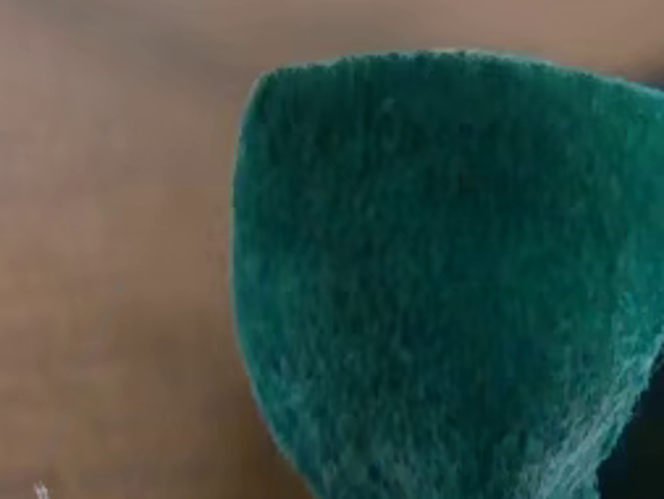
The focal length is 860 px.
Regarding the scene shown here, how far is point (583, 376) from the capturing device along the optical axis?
0.309 feet

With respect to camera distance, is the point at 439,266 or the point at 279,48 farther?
the point at 279,48

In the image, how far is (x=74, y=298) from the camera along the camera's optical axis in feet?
0.664

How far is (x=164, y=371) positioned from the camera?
19.2 centimetres

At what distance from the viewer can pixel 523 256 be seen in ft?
0.319

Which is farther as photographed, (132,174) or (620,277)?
(132,174)

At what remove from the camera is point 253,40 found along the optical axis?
232mm

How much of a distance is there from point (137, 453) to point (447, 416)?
10.9 centimetres

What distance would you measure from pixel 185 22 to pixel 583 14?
0.108 meters

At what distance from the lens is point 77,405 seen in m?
0.191

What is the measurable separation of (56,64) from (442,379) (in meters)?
0.173

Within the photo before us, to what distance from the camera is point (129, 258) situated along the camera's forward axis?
0.205 m

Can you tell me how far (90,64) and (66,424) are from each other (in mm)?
95

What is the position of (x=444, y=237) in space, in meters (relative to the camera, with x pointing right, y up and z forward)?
(0.013, 0.001, 0.099)

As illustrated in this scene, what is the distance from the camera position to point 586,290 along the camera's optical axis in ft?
0.318

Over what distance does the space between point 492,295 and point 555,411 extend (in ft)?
0.048

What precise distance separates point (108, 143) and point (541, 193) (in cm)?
14.5

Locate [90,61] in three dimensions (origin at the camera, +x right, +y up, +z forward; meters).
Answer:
(-0.061, 0.048, 0.232)

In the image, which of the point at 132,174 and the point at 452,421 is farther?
the point at 132,174

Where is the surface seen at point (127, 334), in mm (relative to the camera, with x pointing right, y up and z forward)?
(-44, -19, 197)

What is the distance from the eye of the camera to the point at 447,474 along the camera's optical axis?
9.0 cm
